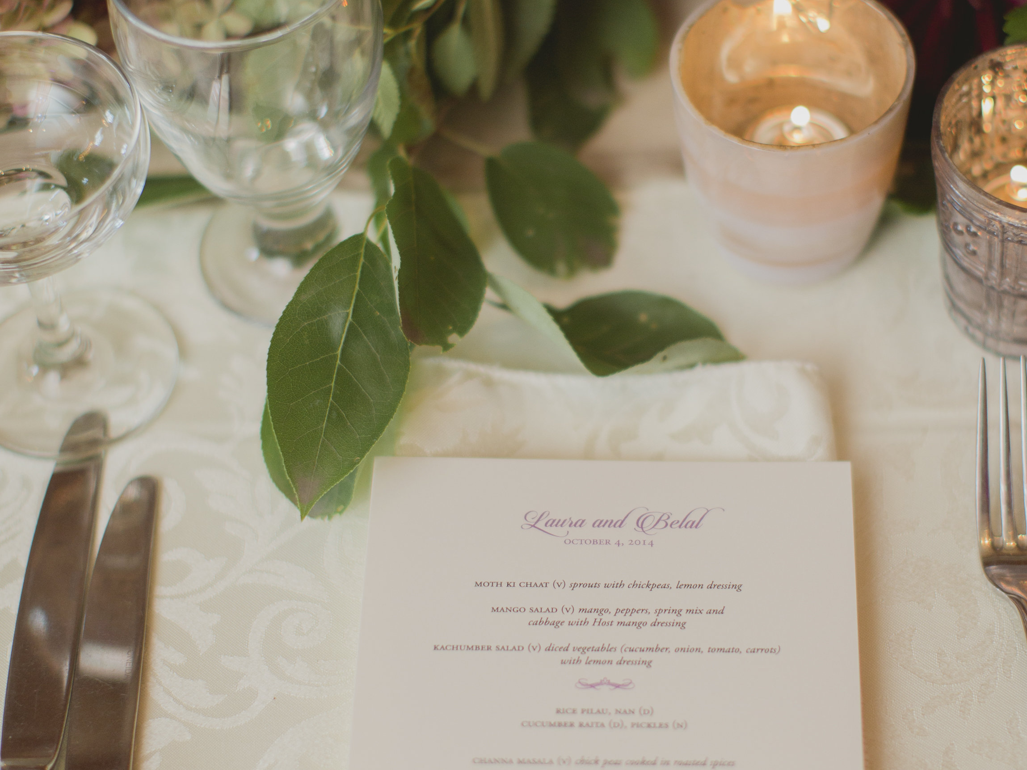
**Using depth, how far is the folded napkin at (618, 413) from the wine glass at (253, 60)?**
About 15.4 cm

